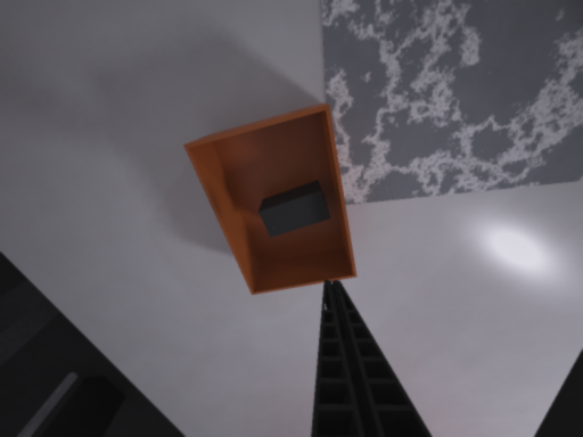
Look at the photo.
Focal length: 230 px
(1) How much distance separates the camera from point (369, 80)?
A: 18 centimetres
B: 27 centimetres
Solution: A
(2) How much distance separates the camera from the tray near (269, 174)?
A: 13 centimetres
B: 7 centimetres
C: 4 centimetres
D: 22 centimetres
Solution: D
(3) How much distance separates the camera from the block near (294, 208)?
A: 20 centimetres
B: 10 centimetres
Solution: A
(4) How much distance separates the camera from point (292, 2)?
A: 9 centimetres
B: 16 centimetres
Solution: B
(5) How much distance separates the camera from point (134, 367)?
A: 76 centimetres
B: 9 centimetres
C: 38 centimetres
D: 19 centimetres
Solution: C
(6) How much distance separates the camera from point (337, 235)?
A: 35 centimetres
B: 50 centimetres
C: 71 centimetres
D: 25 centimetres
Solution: D
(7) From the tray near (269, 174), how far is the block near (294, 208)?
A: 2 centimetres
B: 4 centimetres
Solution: B
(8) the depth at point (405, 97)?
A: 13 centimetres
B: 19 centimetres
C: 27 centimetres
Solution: B
